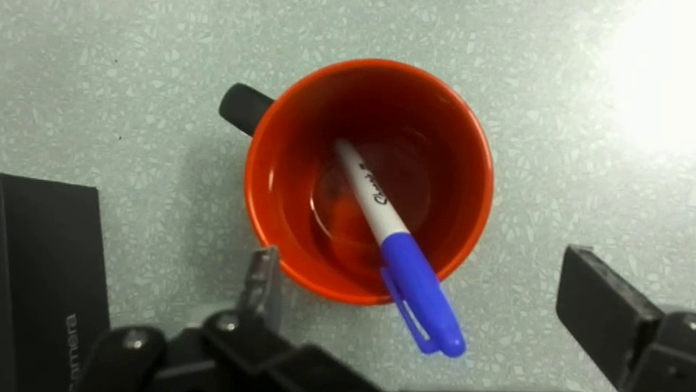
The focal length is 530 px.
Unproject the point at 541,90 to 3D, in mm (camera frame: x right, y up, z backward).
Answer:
(96, 53, -271)

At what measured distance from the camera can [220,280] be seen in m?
0.277

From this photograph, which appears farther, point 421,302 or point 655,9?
point 655,9

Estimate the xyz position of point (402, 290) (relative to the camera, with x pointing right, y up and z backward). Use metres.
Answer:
(0.017, -0.030, -0.172)

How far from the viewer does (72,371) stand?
241mm

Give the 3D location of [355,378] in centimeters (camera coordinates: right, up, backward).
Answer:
(0.1, -3.1, -9.1)

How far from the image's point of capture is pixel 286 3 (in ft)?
0.933

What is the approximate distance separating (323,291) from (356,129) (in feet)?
0.308

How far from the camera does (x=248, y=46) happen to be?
28.4cm

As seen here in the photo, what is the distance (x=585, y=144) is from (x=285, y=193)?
150mm

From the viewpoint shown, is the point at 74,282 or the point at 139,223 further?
the point at 139,223

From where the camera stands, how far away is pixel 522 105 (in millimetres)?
271

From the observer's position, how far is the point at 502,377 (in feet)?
0.860

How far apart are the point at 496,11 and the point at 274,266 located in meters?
0.197

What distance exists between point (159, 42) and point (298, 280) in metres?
0.177

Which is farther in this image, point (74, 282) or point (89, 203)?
point (89, 203)

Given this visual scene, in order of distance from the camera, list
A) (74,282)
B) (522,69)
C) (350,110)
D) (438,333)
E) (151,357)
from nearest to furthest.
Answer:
(151,357) < (438,333) < (350,110) < (74,282) < (522,69)

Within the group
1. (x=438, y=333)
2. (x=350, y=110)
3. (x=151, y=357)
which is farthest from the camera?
(x=350, y=110)

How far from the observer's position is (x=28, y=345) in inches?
8.42

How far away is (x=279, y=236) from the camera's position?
0.201 meters

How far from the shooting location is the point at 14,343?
205 mm

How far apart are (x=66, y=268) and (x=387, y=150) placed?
0.546 feet

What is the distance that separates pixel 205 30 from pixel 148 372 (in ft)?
0.756
